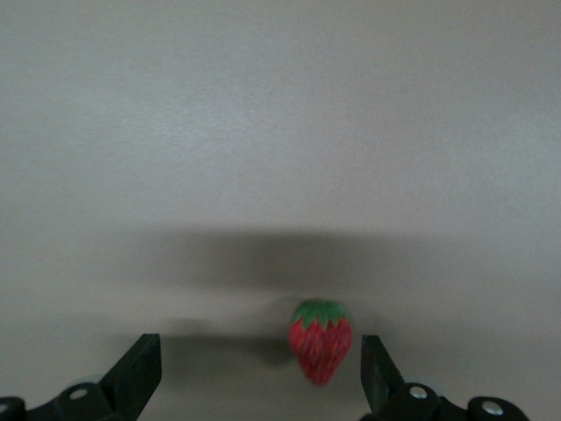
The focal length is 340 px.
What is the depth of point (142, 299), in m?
0.178
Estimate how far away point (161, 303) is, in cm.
17.9
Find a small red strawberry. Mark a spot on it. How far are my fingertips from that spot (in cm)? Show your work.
Where the fingertips would meet: at (261, 342), depth ≈ 16.4 cm
Small red strawberry: at (320, 335), depth ≈ 16.7 cm
Ahead = object depth − fingertip depth = 16.7 − 16.4 = 0.3 cm
Right of the fingertips ≈ 2.9 cm
Down from the fingertips ≈ -0.3 cm
Total distance = √(ahead² + right² + down²) = √(0.3² + 2.9² + (-0.3)²) = 2.9 cm
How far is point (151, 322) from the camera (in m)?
0.179
